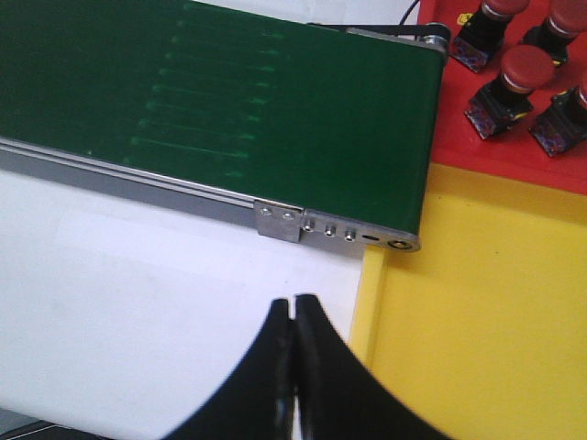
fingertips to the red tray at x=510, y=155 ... 34.1cm
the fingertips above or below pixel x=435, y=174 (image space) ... below
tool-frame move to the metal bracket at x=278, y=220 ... left: 1.3cm / down: 4.8cm / forward: 19.6cm
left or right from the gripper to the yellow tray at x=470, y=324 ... right
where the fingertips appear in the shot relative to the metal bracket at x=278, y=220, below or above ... below
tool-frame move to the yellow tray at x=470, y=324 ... right: 13.0cm / down: 12.9cm / forward: 19.1cm
